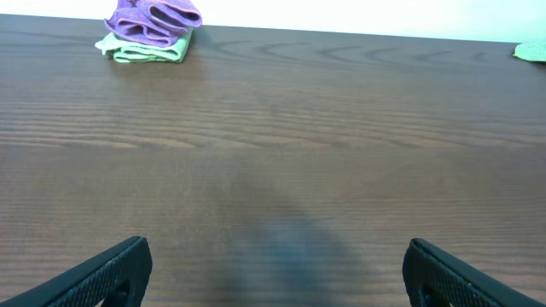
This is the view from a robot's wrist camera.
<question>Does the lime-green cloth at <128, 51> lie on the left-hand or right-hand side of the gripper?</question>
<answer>left</answer>
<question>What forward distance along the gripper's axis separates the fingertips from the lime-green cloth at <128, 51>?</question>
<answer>370 millimeters</answer>
